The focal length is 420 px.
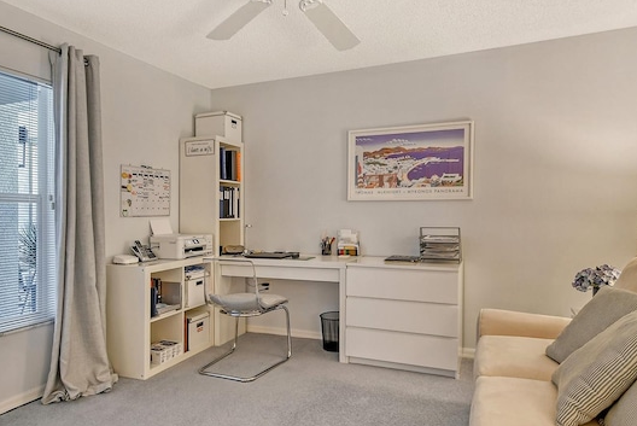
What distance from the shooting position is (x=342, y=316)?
319cm

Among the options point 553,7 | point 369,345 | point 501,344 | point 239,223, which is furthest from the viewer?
point 239,223

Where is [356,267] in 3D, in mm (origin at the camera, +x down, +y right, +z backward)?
(399, 279, -3149)

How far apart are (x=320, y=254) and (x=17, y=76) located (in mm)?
2516

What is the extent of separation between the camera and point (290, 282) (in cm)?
392

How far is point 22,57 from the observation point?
2.49 metres

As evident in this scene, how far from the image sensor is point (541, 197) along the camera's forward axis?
10.4ft

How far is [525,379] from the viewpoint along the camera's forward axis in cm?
176

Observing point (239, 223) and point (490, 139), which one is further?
point (239, 223)

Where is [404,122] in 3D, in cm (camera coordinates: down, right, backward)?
(-75, 71, -353)

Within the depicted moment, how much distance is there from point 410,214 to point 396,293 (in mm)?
767

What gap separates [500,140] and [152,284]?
2820mm

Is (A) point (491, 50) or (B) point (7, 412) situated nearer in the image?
(B) point (7, 412)

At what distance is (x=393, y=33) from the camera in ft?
9.65

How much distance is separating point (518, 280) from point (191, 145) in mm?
2882

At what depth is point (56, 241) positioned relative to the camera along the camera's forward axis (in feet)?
8.52

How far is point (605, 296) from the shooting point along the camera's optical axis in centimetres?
187

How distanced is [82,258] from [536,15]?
10.7 feet

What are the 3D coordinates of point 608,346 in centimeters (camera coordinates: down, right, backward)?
(43, 94, -141)

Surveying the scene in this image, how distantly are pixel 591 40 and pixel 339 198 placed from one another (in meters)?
2.17

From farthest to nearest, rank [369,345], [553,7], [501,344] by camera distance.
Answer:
[369,345]
[553,7]
[501,344]

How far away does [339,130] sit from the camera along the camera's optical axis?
147 inches
